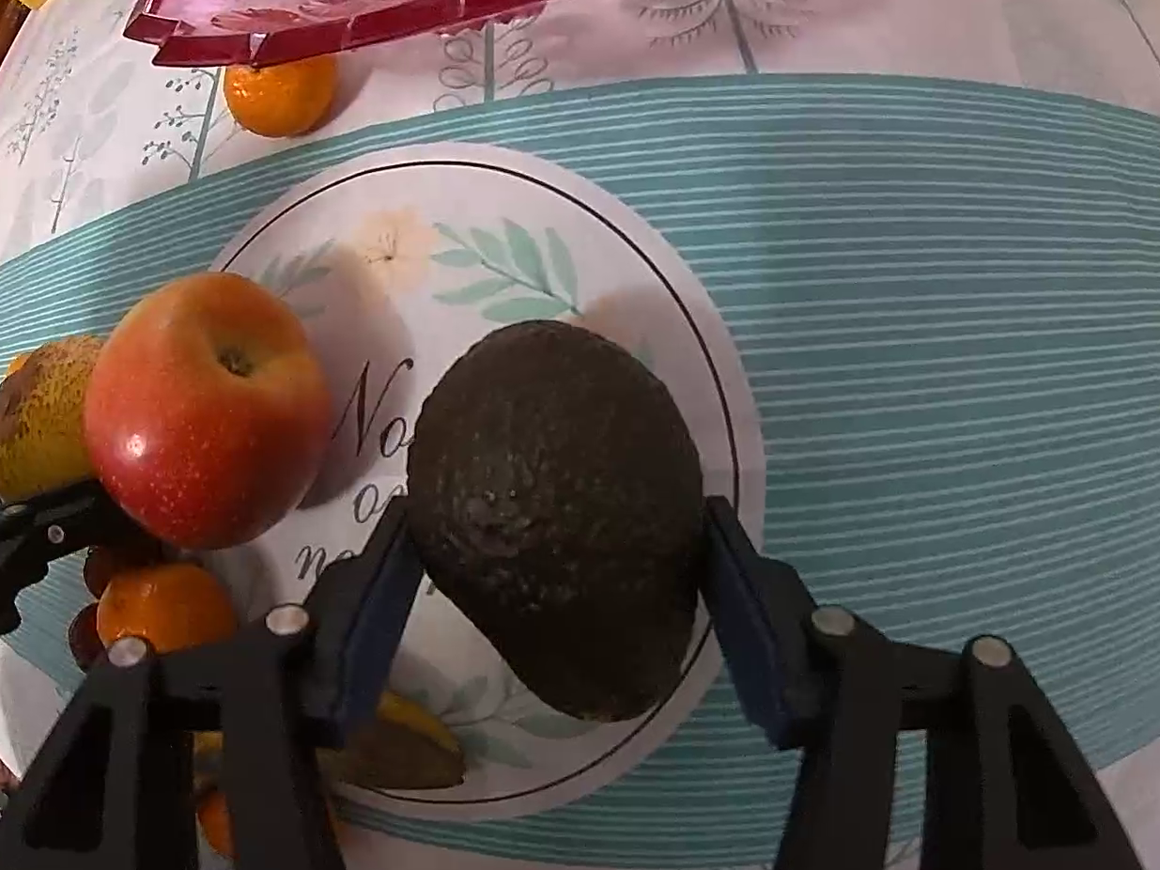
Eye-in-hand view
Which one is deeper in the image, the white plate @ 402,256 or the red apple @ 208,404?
white plate
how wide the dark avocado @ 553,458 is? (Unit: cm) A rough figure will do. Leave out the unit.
5
